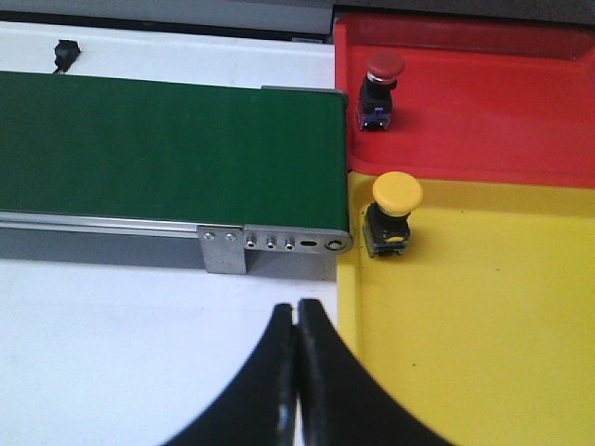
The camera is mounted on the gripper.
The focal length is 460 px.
1. Not the pixel distance, the real one: how far is pixel (464, 281) from pixel (548, 304)? I need it in cm. Leave out the unit.
6.7
2. I'm checking: pixel (548, 304) further than 20cm from the camera? Return a boolean.
true
3. What's the distance to pixel (560, 400) from the camera position? I need it in cm. Leave out the unit.
33.1
4. Tell me which of pixel (408, 408) and pixel (564, 58) is more distant from the lens.
pixel (564, 58)
5. Camera-to-pixel (464, 281) range? I need it in cm. Leave out the unit.
38.4
6. how far away is pixel (231, 261) from the camera in this shot
I need it in cm. Leave out the unit.
36.7
